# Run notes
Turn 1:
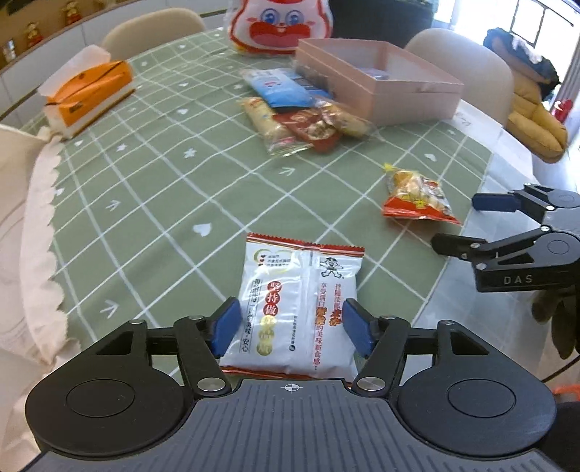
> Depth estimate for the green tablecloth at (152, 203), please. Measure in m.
0.228 meters
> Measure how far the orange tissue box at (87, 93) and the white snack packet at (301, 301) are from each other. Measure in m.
0.446 meters
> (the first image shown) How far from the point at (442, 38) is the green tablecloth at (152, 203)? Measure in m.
0.911 meters
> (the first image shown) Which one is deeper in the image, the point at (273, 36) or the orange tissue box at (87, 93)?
The point at (273, 36)
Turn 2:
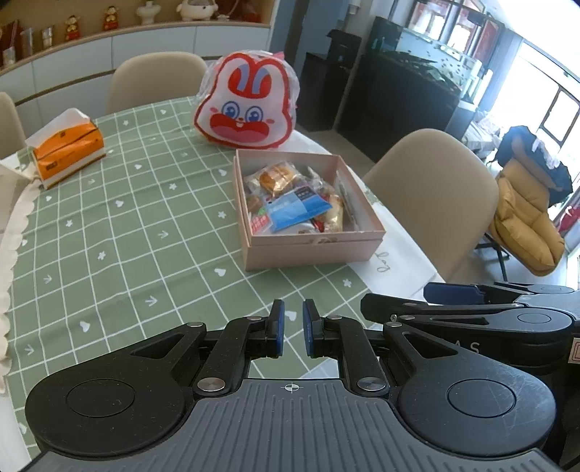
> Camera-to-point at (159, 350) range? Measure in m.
0.078 meters
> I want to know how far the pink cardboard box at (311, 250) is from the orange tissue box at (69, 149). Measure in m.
0.495 meters
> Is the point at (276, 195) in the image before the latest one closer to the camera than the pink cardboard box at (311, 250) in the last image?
Yes
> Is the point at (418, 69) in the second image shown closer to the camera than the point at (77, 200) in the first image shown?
No
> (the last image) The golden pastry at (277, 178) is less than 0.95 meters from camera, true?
Yes
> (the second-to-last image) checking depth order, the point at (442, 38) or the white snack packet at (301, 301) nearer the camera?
The white snack packet at (301, 301)
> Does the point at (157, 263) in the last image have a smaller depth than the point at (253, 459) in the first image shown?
No
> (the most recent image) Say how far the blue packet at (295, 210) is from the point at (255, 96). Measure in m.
0.261 meters
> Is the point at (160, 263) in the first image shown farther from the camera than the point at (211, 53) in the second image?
No
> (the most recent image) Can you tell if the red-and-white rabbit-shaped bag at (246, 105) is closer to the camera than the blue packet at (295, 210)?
No
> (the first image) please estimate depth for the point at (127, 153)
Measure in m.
0.274 meters
